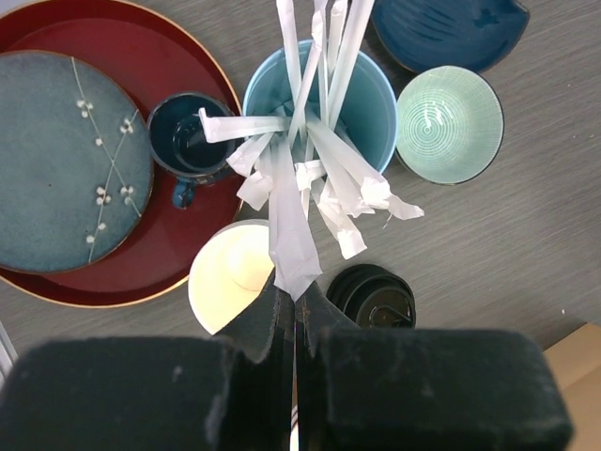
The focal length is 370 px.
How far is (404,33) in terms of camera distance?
376 millimetres

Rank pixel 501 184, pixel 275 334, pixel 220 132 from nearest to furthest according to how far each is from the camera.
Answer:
pixel 275 334 < pixel 220 132 < pixel 501 184

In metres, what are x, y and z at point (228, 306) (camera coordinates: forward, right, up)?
(0.264, -0.052, -0.057)

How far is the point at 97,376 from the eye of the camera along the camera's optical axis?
32mm

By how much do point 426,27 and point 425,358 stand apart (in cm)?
42.9

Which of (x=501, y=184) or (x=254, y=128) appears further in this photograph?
(x=501, y=184)

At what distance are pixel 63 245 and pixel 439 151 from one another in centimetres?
39.4

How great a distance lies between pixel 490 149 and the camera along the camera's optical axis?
1.168 feet

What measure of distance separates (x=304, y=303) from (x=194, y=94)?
0.904 ft

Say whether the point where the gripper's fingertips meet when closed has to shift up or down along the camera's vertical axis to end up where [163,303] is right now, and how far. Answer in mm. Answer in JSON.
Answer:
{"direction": "down", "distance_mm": 64}

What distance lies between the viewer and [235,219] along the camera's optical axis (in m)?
0.371

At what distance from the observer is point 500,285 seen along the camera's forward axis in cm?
42.4

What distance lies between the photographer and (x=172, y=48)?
14.75 inches

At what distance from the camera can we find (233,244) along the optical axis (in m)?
0.262

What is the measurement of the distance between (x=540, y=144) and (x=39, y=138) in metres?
0.534

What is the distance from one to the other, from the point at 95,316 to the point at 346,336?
43.0cm

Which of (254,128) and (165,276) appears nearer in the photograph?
(254,128)

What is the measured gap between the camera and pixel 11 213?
1.183 ft

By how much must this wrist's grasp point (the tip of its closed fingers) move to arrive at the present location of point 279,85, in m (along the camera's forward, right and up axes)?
(0.124, -0.013, 0.124)

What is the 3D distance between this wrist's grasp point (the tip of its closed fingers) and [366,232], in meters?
0.270

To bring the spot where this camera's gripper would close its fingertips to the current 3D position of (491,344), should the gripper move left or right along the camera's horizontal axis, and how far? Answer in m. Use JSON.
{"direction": "right", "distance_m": 0.021}

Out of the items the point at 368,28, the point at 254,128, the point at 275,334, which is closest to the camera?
the point at 275,334

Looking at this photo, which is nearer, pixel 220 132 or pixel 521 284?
pixel 220 132

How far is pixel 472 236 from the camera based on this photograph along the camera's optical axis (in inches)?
16.45

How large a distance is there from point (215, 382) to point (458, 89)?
1.306 ft

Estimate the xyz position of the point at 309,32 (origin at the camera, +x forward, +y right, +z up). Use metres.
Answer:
(0.387, 0.009, 0.206)

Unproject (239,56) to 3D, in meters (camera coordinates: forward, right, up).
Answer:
(0.385, -0.064, 0.179)
